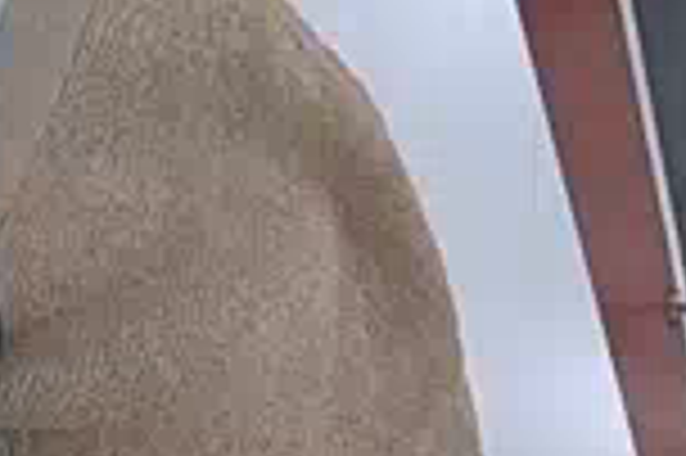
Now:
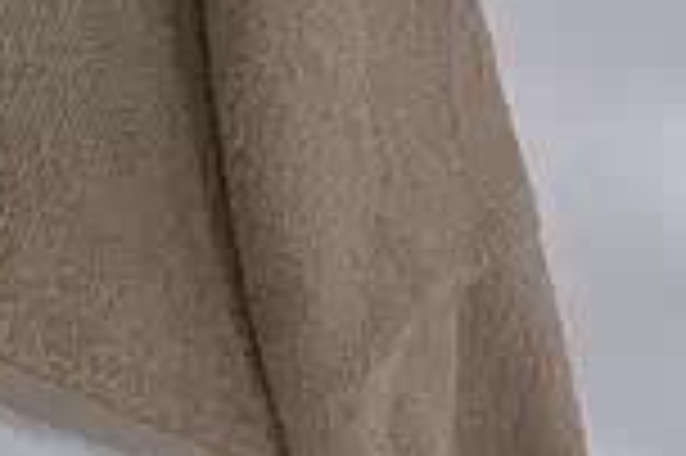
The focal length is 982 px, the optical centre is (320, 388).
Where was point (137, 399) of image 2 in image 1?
out of view
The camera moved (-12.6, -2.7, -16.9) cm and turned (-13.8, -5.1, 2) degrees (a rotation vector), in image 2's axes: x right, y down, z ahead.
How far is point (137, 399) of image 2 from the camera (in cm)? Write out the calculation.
In image 1: out of view, so can't triangulate
Depth ≈ 23.3 cm
